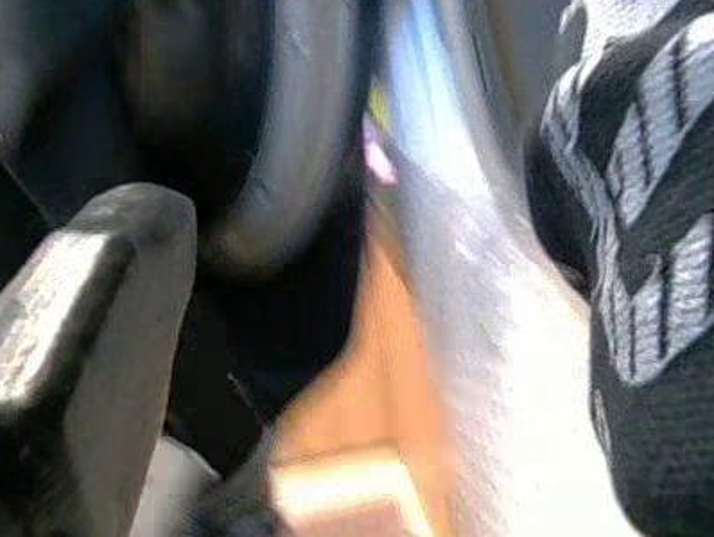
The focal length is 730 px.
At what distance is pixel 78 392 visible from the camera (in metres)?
0.06

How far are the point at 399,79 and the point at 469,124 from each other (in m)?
0.05

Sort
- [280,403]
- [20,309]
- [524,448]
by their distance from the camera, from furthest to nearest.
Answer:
[280,403], [524,448], [20,309]

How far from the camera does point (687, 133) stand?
0.07m

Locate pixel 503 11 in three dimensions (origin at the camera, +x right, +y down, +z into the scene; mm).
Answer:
(57, -100, 278)

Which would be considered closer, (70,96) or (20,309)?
(20,309)

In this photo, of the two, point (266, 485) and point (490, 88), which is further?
point (266, 485)

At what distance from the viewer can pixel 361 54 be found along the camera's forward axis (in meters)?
0.31

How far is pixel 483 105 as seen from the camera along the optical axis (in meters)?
0.28

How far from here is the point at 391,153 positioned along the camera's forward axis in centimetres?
34.2

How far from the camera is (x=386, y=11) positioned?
0.29 meters

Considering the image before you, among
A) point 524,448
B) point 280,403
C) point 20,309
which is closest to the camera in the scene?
point 20,309

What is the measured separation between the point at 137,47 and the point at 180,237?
0.829 feet

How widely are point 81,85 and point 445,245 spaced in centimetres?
17.3

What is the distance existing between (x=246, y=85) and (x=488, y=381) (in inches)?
6.83

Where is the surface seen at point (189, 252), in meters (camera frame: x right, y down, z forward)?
(-0.021, -0.002, 0.091)

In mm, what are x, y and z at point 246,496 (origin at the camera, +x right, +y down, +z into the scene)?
(-65, 133, 430)

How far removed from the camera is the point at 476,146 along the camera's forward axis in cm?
28.6

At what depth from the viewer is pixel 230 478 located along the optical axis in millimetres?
417

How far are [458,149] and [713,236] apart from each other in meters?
0.25

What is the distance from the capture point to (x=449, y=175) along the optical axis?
313mm

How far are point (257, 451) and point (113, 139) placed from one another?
0.20 metres
